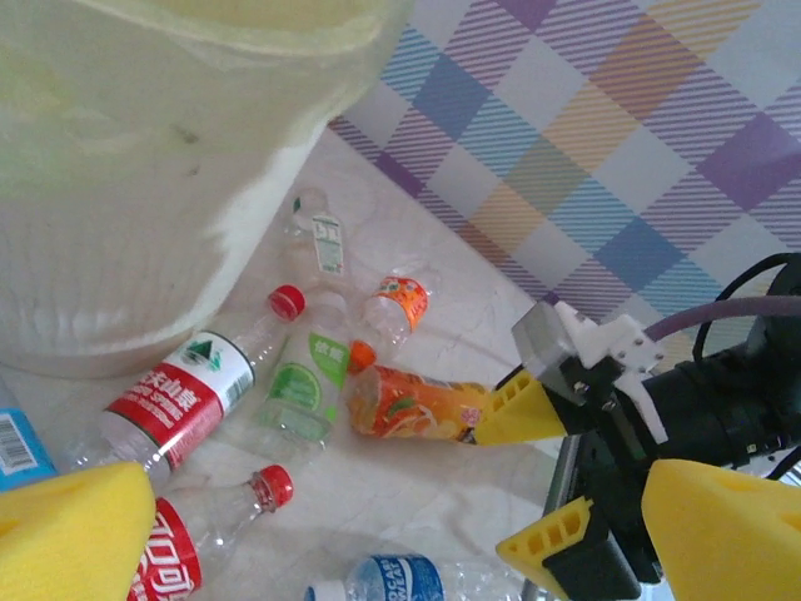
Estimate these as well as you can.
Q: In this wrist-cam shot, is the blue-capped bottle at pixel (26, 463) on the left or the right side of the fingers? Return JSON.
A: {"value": "left"}
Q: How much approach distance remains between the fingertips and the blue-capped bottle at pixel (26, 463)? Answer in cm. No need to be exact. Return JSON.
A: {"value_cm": 14}
